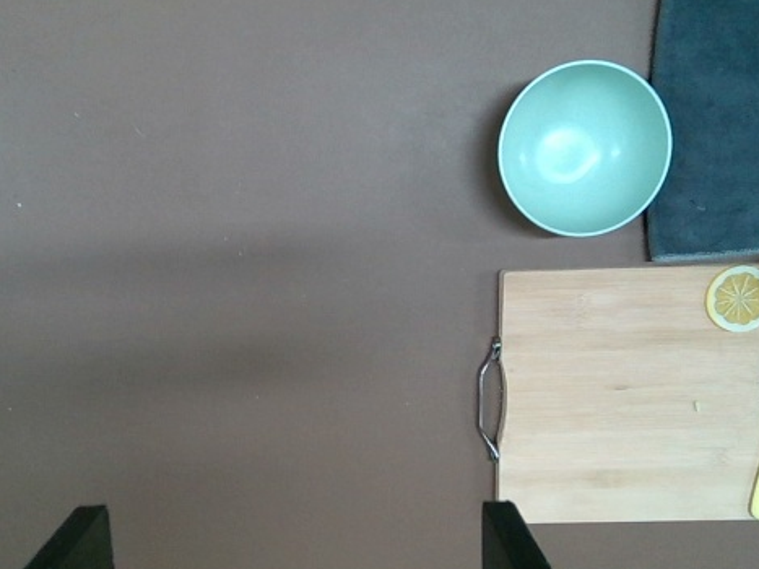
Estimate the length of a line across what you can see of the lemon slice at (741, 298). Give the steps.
True size ~ 5.8 cm
Edges: (741, 265), (741, 332)
Size in the image = 332 - 265 = 67 px
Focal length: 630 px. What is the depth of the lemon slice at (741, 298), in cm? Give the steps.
Distance = focal length * true size / size in the image = 630 * 5.8 / 67 = 54.5 cm
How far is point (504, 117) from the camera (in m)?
0.529
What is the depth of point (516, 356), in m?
0.551
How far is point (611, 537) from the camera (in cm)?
58.5
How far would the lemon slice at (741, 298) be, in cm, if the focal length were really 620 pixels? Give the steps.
Distance = focal length * true size / size in the image = 620 * 5.8 / 67 = 53.7 cm
